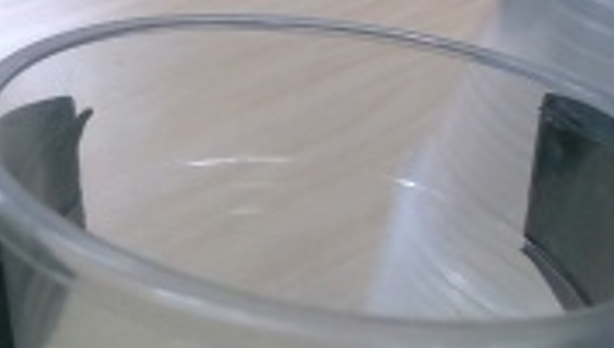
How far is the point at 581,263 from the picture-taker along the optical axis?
108 millimetres

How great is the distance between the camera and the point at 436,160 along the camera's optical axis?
0.477ft

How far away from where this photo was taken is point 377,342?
0.181 ft

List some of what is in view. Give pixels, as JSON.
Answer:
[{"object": "single clear cup", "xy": [332, 256]}]

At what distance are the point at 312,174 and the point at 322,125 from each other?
11mm

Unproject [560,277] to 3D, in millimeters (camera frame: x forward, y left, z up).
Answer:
(115, -37, -15)

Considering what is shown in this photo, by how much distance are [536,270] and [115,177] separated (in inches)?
2.71

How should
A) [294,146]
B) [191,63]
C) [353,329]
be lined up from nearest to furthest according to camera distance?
[353,329] → [191,63] → [294,146]

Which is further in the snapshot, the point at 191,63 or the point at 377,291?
the point at 377,291

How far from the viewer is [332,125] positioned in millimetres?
148

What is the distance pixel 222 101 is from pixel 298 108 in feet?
0.052

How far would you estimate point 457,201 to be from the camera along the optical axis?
14.4cm

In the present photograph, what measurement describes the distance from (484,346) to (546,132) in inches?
2.61

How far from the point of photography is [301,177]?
154mm

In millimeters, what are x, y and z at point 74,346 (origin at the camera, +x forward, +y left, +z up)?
(65, 20, -15)

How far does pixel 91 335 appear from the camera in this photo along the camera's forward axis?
0.062 m

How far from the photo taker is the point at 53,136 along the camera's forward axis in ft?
0.327

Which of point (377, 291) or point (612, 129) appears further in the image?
point (377, 291)
